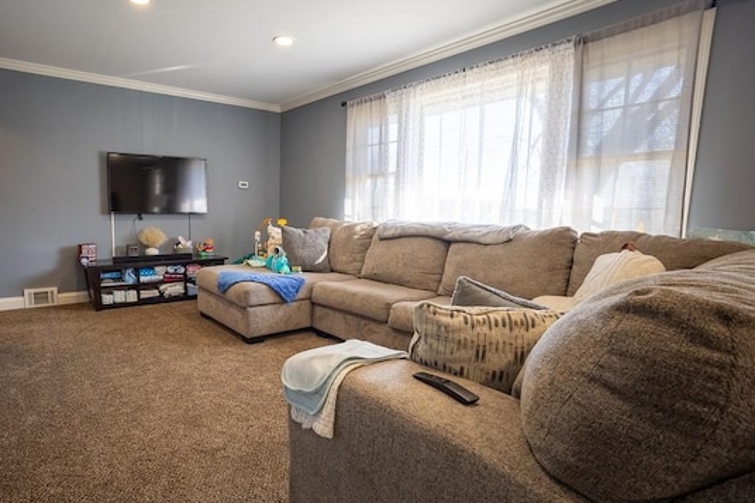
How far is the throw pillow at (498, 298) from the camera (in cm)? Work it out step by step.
Edge pixels: (450, 303), (546, 307)
Real span across the view ≈ 28.4 cm
Span in the image = sqrt((546 - 450)^2 + (307 - 303)^2) = 96 px
Focal length ≈ 410 px
Depth = focal length * real span / span in the image = 410 * 28.4 / 96 = 121.3 cm
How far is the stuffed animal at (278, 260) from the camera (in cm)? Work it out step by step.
Edge pixels: (278, 246), (278, 273)
Real span across the view ≈ 25.7 cm
Span in the image = 273 - 246 = 27 px
Depth = focal length * real span / span in the image = 410 * 25.7 / 27 = 390.3 cm
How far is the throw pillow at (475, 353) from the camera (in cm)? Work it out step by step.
Edge pixels: (413, 309), (560, 318)
Real span across the view ≈ 36.4 cm
Span in the image = sqrt((560 - 413)^2 + (318 - 309)^2) = 147 px
Depth = focal length * real span / span in the image = 410 * 36.4 / 147 = 101.5 cm
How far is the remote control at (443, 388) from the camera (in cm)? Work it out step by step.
Edge pixels: (416, 372), (475, 404)
Real span across the view ≈ 15.4 cm
Span in the image = sqrt((475 - 416)^2 + (404 - 372)^2) = 67 px
Depth = focal length * real span / span in the image = 410 * 15.4 / 67 = 94.2 cm
